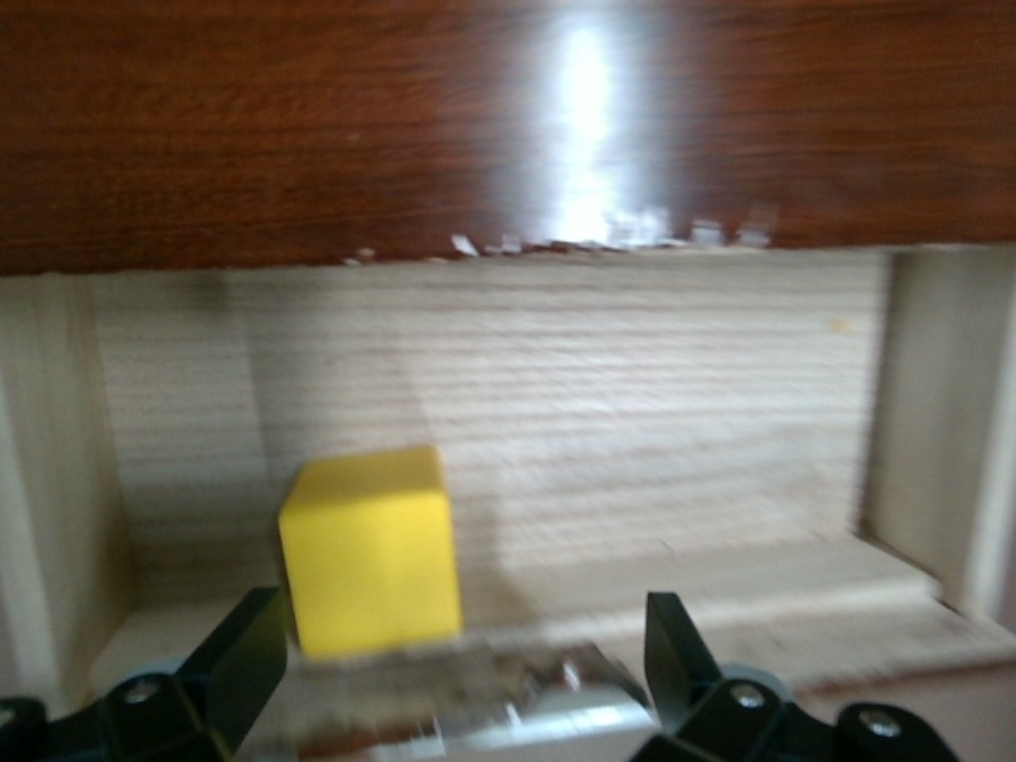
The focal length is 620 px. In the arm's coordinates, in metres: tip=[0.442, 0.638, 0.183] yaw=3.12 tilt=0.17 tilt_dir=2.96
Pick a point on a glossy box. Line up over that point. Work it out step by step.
Glossy box: at (580, 96)
Going straight down, the gripper lands at: (460, 560)
Gap right in the image ≈ 0.025 m
Gap up in the image ≈ 0.126 m
Image right, in the arm's axes = (cos(yaw), sin(yaw)) = (cos(3.12), sin(3.12)) = (-1.000, 0.022)
Image up, in the arm's axes = (-sin(yaw), cos(yaw)) = (-0.022, -1.000)
Move = gap right * image right + gap up * image up = 0.025 * (-1.000, 0.022) + 0.126 * (-0.022, -1.000) = (-0.028, -0.125) m
Target = tip + move = (0.442, 0.638) + (-0.028, -0.125) = (0.414, 0.513) m
Length of the move = sqrt((-0.028)^2 + (-0.125)^2) = 0.128 m
Lined up before moving (within 0.02 m)? 0.128 >= 0.02, so no
